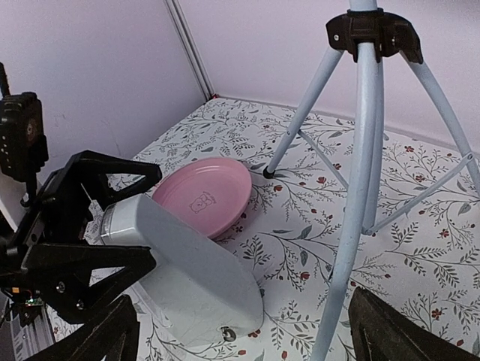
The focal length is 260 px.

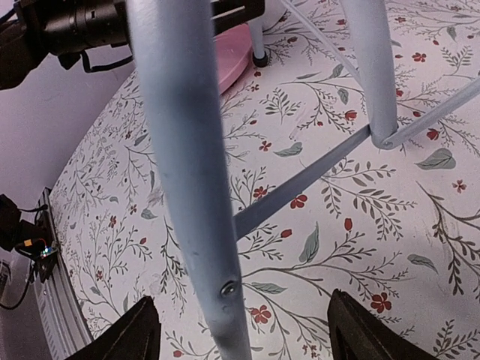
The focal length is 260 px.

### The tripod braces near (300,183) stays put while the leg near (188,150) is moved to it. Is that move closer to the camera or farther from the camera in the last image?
farther

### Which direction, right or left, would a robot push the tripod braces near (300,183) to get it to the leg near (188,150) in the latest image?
left

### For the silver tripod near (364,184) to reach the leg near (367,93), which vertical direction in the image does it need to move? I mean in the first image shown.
up

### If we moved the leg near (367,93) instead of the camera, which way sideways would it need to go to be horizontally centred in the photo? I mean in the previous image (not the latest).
left

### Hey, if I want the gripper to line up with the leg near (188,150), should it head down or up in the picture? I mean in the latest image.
up

